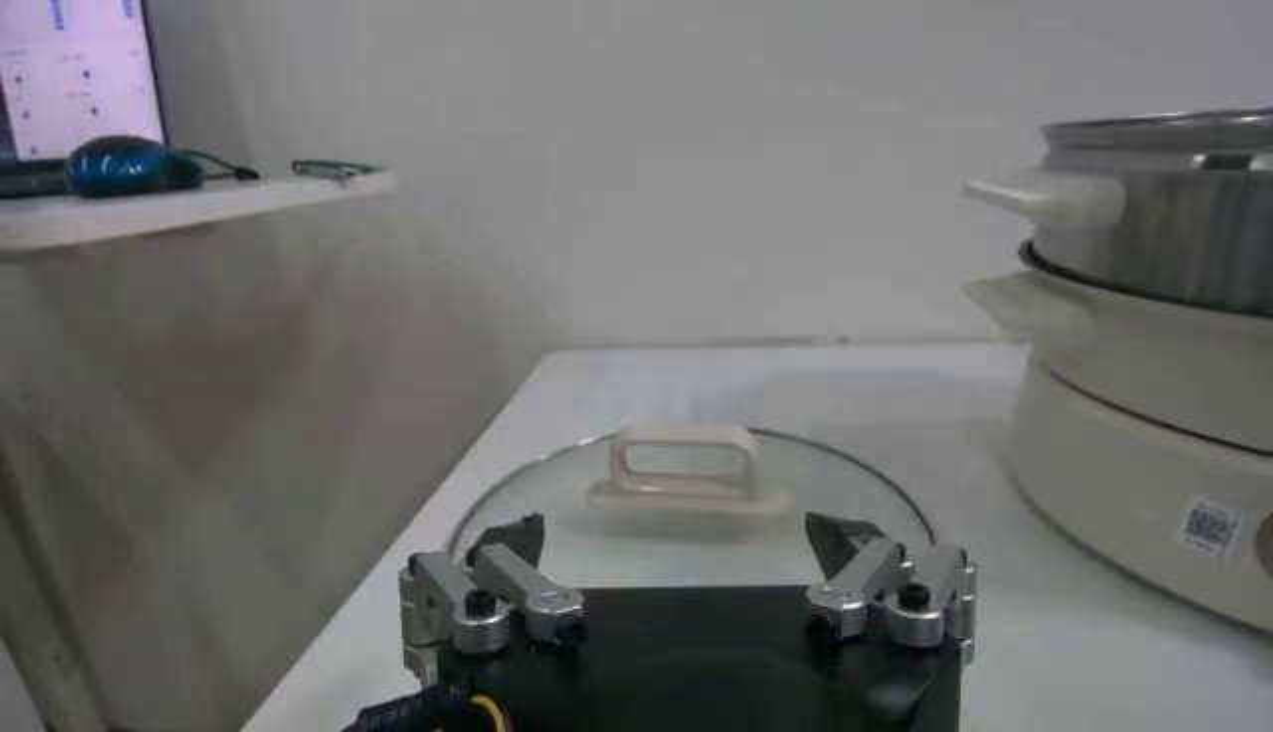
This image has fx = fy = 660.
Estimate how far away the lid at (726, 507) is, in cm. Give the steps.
Physical size ≈ 28.2 cm
Endpoints: (476, 507), (913, 507)
Apparent size = 913 − 476 = 437 px
Depth = focal length × physical size ÷ apparent size = 660 × 28.2 ÷ 437 = 42.6 cm
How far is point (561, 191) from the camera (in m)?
0.693
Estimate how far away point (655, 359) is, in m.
0.700
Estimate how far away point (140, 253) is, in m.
0.776
